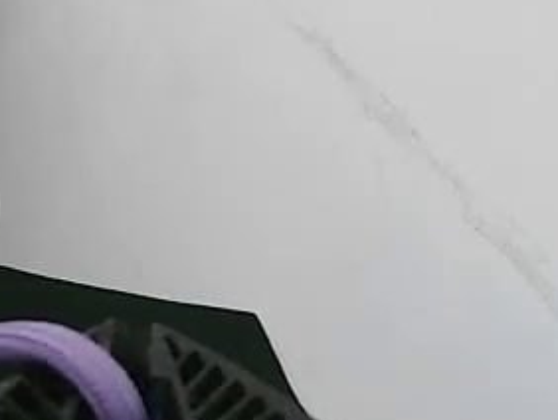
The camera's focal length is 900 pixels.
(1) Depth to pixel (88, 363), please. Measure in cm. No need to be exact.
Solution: Roughly 12 cm
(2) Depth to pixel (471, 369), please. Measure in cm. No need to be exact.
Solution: Roughly 67 cm
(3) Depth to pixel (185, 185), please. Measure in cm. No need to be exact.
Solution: Roughly 101 cm
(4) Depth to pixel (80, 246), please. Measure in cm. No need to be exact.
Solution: Roughly 116 cm
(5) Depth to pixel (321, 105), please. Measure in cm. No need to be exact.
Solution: Roughly 86 cm
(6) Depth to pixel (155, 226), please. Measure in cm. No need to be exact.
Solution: Roughly 103 cm
